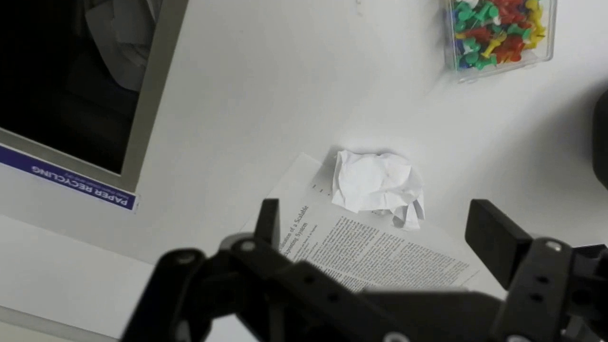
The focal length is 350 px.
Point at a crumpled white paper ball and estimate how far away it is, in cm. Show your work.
Position in the image: (377, 182)
Edge pixels: (335, 169), (423, 198)
Size in pixels = √((423 - 335)² + (198 - 169)²) = 93 px
True size ≈ 9.9 cm
Distance from the camera = focal length · true size / size in pixels = 350 · 9.9 / 93 = 37.3 cm
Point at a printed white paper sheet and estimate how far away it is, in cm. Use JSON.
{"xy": [394, 256], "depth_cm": 42.6}
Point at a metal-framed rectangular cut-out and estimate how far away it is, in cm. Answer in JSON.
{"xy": [152, 90], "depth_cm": 31.1}
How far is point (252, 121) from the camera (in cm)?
32.5
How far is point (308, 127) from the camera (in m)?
0.325
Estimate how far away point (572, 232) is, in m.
0.384
